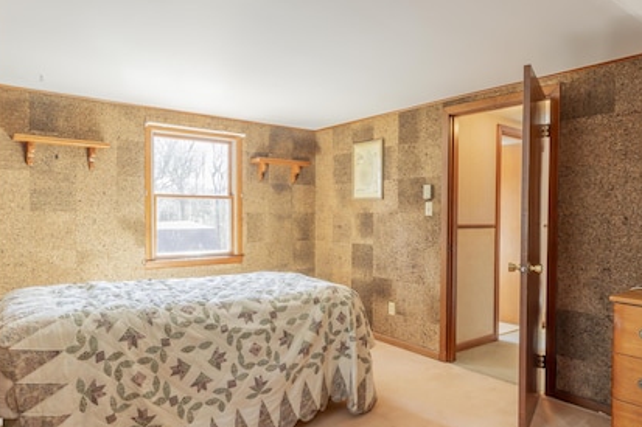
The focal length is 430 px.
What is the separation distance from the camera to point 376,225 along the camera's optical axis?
164 inches

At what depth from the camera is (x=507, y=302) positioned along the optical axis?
4.84 m

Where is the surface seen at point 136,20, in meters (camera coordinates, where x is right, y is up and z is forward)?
(-0.93, 0.96, 2.17)

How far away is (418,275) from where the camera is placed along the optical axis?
12.4ft

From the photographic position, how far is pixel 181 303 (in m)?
2.18

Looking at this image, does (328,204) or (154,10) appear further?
(328,204)

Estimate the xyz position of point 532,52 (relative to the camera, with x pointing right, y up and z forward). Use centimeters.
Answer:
(122, 94, 257)

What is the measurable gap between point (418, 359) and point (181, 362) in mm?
2233

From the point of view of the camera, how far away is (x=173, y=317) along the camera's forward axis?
207 centimetres

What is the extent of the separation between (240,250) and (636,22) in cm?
333

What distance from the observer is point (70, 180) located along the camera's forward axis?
10.8 feet

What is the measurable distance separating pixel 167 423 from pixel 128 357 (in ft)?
1.21

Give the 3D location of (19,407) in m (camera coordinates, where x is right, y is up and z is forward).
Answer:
(-1.22, -0.79, 1.70)

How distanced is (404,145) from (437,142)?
341 mm

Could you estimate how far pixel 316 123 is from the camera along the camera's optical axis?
4.44 meters

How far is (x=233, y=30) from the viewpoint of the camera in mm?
2293

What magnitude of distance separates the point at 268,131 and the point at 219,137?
1.73ft

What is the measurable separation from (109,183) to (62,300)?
1529 mm

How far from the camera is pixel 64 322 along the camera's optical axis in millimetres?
1834

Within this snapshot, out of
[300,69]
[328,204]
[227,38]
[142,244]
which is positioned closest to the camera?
[227,38]

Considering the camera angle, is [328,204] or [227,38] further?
[328,204]

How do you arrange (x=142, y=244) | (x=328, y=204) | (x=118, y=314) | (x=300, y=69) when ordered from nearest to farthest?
(x=118, y=314) < (x=300, y=69) < (x=142, y=244) < (x=328, y=204)

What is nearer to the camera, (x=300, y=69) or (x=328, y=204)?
(x=300, y=69)
